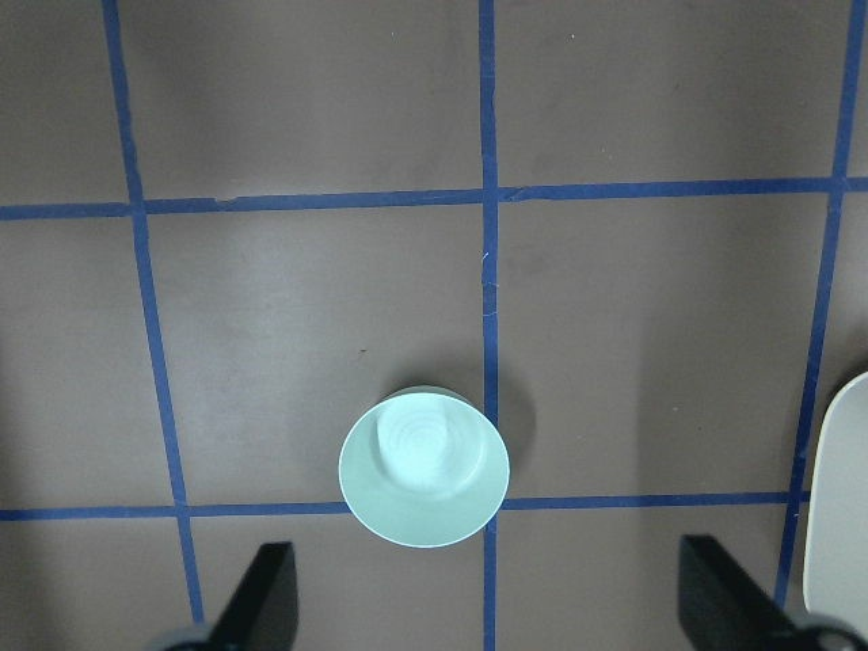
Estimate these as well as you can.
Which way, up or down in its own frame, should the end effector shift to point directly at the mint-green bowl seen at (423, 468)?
down
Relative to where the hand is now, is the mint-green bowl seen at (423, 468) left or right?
left
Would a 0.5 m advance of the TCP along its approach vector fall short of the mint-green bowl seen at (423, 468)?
no
